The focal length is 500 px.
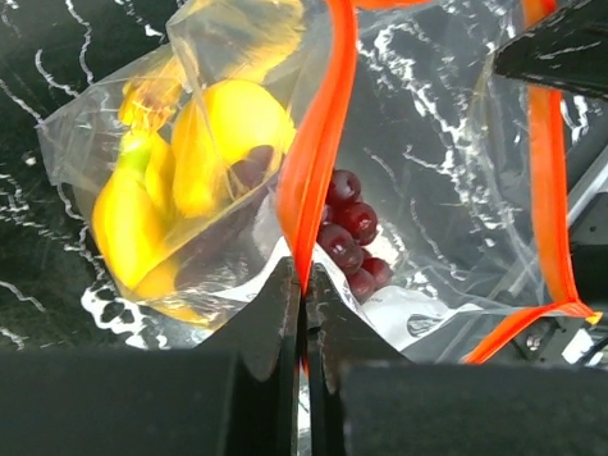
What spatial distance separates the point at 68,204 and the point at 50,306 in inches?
2.61

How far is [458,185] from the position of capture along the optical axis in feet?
1.473

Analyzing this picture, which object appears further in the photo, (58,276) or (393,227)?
(393,227)

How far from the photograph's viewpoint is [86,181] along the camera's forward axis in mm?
318

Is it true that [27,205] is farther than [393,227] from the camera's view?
No

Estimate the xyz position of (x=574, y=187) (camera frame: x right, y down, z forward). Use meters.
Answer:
(0.280, -0.042, 0.509)

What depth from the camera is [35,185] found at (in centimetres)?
32.0

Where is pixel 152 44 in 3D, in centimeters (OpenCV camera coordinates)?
(-10.9, -13.2, 35.5)

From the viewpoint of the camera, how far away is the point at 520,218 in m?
0.470

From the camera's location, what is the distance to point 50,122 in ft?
1.068

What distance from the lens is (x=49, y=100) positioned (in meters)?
0.327

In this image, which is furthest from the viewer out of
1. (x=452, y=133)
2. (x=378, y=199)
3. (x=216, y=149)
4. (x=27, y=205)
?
(x=452, y=133)

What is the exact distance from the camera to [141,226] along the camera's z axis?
25.3cm

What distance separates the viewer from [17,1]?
1.062ft

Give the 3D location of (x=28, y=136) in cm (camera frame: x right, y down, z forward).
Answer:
(-17.8, -5.9, 32.1)

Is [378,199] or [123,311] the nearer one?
[123,311]

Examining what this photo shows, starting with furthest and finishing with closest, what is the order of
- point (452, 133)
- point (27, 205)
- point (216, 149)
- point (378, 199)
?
point (452, 133) > point (378, 199) > point (27, 205) > point (216, 149)

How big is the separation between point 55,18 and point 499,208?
39.5cm

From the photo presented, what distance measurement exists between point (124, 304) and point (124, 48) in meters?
0.178

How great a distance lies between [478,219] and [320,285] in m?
0.370

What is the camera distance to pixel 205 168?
9.95 inches

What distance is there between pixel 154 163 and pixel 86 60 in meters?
0.133

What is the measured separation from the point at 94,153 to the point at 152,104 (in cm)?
7.8
